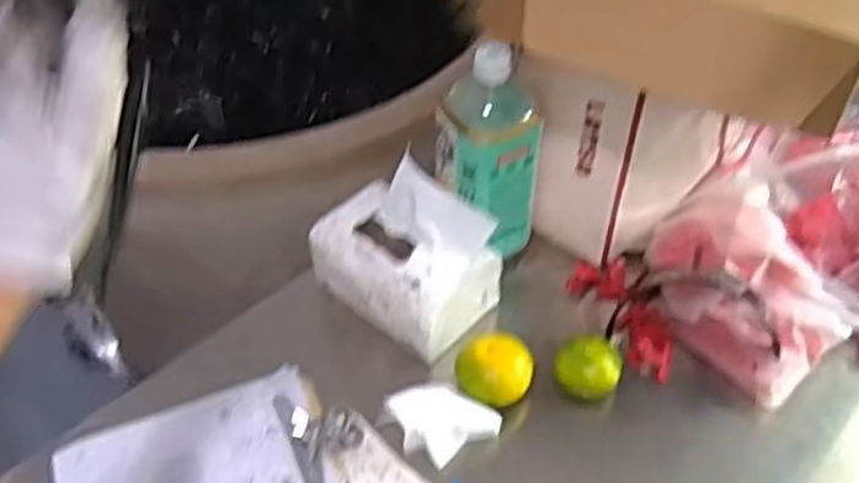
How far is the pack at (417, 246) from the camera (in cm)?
76.7
